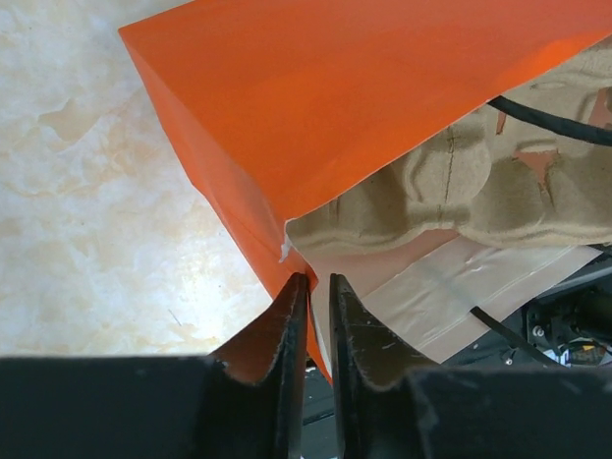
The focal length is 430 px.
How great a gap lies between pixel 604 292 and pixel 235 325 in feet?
1.517

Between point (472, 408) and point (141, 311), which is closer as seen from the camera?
point (472, 408)

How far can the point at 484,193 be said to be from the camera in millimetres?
217

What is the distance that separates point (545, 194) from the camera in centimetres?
21.2

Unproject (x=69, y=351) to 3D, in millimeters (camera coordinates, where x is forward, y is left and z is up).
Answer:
(374, 207, -106)

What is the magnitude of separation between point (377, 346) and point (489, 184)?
0.166 m

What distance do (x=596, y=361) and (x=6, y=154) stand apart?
706 millimetres

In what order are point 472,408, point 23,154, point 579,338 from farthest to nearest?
point 579,338
point 23,154
point 472,408

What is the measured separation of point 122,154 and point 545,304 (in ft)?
1.677

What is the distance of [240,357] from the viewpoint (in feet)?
0.254

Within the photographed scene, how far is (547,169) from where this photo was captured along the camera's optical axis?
8.40 inches

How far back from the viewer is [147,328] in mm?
391

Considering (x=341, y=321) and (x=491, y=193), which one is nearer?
(x=341, y=321)

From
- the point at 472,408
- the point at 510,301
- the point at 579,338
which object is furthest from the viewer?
the point at 579,338

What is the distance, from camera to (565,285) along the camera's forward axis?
0.529m

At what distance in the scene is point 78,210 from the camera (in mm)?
355

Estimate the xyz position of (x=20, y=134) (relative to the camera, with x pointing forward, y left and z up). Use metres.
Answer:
(0.332, 0.222, 0.074)

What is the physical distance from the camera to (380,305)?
255mm

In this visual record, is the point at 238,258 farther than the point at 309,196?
Yes

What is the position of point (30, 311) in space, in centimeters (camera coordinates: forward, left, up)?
(35.8, 23.0, -6.8)

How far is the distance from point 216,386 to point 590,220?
216 mm

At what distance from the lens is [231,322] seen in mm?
414
